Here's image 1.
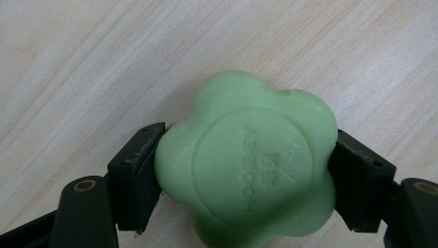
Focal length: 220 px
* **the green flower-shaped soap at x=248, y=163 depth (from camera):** 6.9 cm
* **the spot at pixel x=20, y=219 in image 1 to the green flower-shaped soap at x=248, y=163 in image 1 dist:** 11.3 cm
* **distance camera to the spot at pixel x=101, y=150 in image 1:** 10.4 cm
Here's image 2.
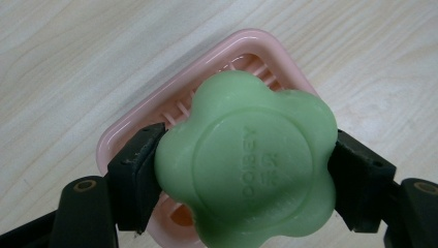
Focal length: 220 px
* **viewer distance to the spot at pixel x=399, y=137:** 16.4 cm
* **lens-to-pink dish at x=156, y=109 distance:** 12.7 cm
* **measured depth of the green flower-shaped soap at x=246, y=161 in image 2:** 7.1 cm
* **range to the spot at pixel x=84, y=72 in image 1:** 10.2 cm
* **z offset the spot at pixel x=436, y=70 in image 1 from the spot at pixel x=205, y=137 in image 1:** 3.9 cm
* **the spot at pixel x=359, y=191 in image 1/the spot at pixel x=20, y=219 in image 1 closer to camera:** the spot at pixel x=359, y=191 in image 1
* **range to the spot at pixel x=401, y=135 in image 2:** 16.4 cm
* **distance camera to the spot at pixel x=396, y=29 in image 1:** 10.5 cm
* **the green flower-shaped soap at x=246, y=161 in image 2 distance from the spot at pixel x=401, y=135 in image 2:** 15.8 cm
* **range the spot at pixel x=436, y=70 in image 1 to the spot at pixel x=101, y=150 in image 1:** 16.3 cm
